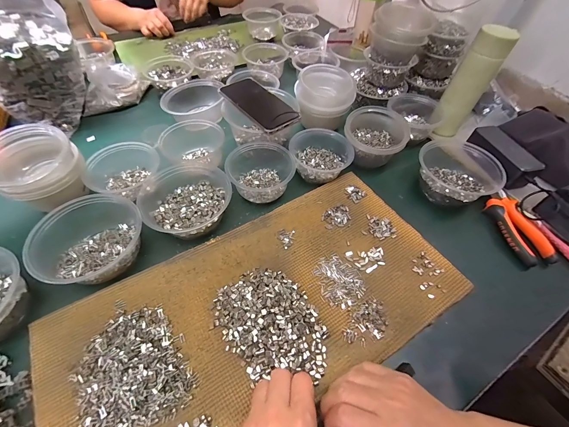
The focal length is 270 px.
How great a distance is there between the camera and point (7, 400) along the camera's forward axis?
0.29 m

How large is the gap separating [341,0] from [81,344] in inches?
47.44

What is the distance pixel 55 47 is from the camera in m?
0.49

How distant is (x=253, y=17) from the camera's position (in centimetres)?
81.9

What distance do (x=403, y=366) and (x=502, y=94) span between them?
645mm

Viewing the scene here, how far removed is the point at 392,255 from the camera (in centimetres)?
41.0

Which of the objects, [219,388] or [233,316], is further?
[233,316]

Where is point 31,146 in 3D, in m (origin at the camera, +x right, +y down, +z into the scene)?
(-0.394, -0.103, 0.421)

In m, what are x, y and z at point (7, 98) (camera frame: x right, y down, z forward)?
(-0.504, -0.209, 0.493)

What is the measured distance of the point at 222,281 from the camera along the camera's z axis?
1.249 feet

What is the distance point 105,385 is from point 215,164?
0.37 metres

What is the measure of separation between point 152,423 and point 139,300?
0.461 feet

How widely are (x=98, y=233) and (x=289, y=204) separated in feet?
1.00

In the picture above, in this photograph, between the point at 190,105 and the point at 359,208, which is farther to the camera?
the point at 190,105

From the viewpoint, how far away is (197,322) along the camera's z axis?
1.127ft

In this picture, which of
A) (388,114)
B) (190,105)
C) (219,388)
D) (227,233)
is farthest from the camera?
(190,105)

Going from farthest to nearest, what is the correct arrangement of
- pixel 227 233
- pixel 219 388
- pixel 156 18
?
pixel 156 18 > pixel 227 233 > pixel 219 388

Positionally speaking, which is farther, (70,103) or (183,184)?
(70,103)

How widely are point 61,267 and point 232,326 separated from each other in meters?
0.24

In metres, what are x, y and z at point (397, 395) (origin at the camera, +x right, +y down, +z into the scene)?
(0.103, 0.165, 0.245)

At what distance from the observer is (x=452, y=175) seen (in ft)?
1.66

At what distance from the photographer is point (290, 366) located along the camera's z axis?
0.31 meters

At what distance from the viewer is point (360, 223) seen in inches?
17.50
